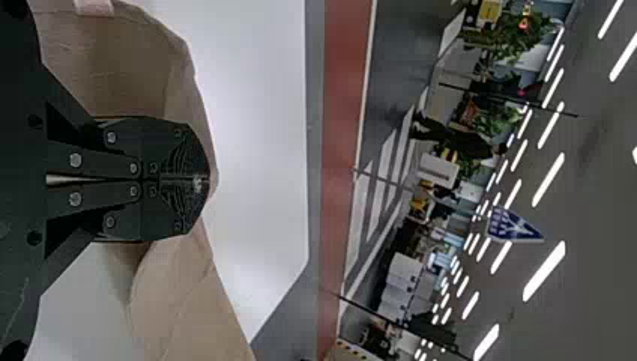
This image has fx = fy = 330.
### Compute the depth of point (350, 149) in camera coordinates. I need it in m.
3.652

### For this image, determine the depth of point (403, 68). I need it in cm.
451.2

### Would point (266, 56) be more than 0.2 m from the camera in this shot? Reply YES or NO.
YES

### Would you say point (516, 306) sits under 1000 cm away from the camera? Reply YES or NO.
YES

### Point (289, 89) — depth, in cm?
63.5

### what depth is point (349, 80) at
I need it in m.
2.965

